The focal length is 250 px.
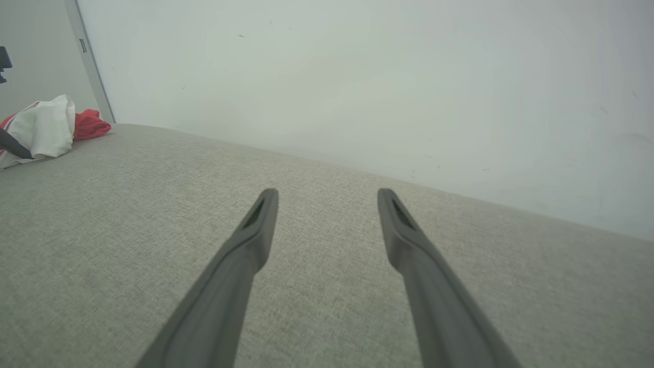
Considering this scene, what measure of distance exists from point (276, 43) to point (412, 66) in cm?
26.0

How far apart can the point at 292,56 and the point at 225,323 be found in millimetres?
494

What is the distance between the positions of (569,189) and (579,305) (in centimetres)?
31.0

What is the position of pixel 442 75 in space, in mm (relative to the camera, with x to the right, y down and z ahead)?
(179, -163, 379)

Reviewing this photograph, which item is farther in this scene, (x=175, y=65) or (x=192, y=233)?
(x=175, y=65)

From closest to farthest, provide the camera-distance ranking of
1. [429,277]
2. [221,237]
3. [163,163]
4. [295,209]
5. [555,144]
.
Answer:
1. [429,277]
2. [221,237]
3. [295,209]
4. [163,163]
5. [555,144]

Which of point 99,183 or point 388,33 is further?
point 388,33

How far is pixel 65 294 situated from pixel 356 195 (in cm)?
22.9

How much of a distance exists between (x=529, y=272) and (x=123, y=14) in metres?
0.944

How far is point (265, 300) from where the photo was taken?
0.143 meters

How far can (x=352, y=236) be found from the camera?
19.5 centimetres

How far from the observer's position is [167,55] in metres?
0.606

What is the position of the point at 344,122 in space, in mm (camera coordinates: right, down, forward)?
(35, -113, 478)

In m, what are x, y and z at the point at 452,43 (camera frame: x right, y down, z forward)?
(0.185, -0.202, 0.357)

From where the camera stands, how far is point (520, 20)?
1.032ft

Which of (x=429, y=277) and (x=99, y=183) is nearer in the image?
(x=429, y=277)

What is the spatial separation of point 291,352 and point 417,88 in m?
0.402

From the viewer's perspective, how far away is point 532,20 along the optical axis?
1.014ft

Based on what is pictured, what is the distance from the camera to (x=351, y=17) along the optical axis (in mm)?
401

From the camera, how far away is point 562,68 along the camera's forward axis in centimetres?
31.4

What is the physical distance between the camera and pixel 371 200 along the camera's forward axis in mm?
250

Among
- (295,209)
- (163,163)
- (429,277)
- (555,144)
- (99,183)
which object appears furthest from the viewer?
(555,144)

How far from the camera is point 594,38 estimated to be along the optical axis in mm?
289
